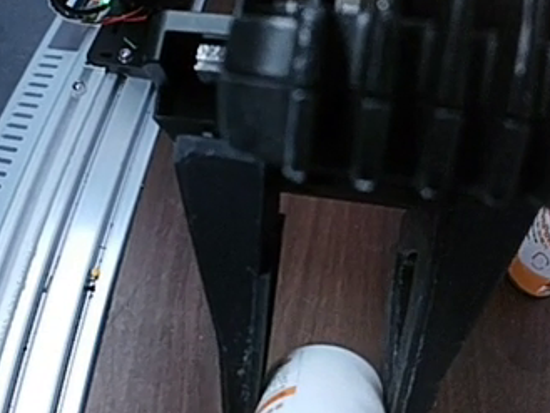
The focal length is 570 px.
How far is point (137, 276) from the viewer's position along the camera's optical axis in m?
0.360

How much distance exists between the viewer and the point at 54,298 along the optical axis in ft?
1.120

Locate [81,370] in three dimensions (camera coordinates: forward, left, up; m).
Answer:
(0.321, 0.118, -0.099)

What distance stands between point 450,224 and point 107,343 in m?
0.273

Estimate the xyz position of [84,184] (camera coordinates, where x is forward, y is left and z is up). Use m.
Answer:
(0.388, 0.135, 0.015)

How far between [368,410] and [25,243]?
30.8 cm

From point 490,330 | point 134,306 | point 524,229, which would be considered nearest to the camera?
point 524,229

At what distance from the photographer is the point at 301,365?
0.127 meters

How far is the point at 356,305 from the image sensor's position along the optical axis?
37.1 centimetres

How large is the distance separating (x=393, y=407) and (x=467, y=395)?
0.839 ft

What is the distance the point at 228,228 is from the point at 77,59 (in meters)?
0.388

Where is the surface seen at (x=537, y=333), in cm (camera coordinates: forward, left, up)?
(37.5, -19.0, -9.3)

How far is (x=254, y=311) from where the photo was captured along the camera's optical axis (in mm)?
121

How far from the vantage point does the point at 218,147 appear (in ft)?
0.372

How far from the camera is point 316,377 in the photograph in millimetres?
121

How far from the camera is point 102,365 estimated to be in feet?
1.067

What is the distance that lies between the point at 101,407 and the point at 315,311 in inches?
5.84

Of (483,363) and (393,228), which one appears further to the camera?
(393,228)

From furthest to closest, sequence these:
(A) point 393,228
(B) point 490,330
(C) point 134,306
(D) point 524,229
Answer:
(A) point 393,228
(B) point 490,330
(C) point 134,306
(D) point 524,229

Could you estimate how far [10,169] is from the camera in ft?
1.262

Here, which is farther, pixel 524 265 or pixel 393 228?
pixel 393 228

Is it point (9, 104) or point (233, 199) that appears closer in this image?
point (233, 199)

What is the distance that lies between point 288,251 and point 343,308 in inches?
2.12
